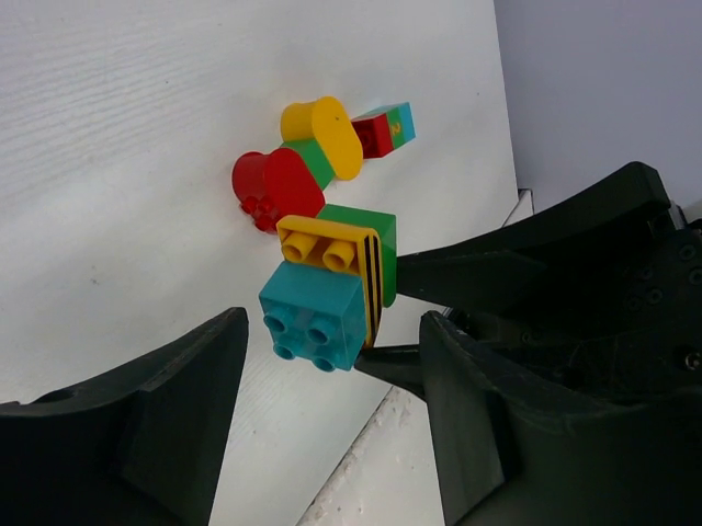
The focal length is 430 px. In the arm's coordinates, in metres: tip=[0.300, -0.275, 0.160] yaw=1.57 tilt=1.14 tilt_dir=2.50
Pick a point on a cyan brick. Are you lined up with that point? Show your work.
Cyan brick: pixel (313, 318)
Spot straight below the gripper: (330, 318)
Error right in the image ≈ -0.011 m
Error up in the image ≈ 0.002 m
Image right, in the arm's axes = (cos(yaw), sin(yaw)) = (cos(1.57), sin(1.57)) = (0.001, 1.000)
Image up, in the arm's axes = (-sin(yaw), cos(yaw)) = (-1.000, 0.001)
Move = error right * image right + error up * image up = -0.011 * (0.001, 1.000) + 0.002 * (-1.000, 0.001) = (-0.002, -0.011) m
New position = tip + move = (0.300, -0.275) + (-0.002, -0.011) = (0.298, -0.286) m
Length of the move = sqrt((-0.002)^2 + (-0.011)^2) = 0.011 m
Lined up (within 0.02 m)? 0.011 < 0.02, so yes
